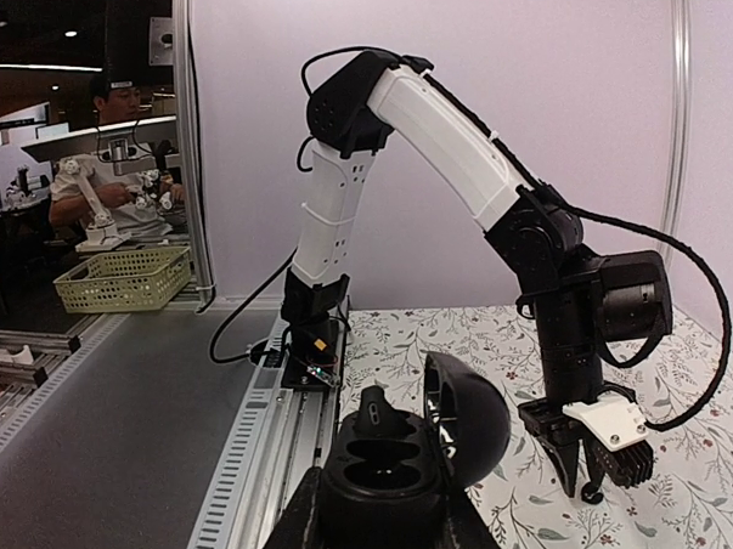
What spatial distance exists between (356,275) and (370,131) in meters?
0.42

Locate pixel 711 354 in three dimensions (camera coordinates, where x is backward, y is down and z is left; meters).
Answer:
(-0.551, 0.144, -0.615)

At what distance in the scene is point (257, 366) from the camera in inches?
24.16

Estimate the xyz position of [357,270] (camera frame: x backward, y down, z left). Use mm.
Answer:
(-825, -8, 17)

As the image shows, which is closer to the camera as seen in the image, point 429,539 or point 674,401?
point 429,539

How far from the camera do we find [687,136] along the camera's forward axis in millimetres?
674

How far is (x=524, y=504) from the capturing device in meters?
0.36

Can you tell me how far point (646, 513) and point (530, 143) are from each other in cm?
65.2

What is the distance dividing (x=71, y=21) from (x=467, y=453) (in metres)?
5.09

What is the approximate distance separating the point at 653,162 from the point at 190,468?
3.289ft

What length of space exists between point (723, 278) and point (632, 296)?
585mm

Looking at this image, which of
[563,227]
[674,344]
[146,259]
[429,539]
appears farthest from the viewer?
[146,259]

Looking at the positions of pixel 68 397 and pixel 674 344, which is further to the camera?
pixel 674 344

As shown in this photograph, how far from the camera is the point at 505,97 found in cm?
69.9

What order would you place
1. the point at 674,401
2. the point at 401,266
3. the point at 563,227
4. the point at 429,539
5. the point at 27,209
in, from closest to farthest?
the point at 429,539, the point at 563,227, the point at 674,401, the point at 401,266, the point at 27,209

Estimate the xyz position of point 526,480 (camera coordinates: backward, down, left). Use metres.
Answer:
(-0.385, 0.222, -0.171)

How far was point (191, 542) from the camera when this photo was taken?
31.7 cm

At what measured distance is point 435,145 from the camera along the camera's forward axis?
35.9 centimetres

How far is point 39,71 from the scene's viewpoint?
314.8 cm

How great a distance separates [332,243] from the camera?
51.6 cm

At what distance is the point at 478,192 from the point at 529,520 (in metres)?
0.32

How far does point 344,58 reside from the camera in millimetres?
673

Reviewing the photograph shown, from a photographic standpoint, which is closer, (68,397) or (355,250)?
(68,397)
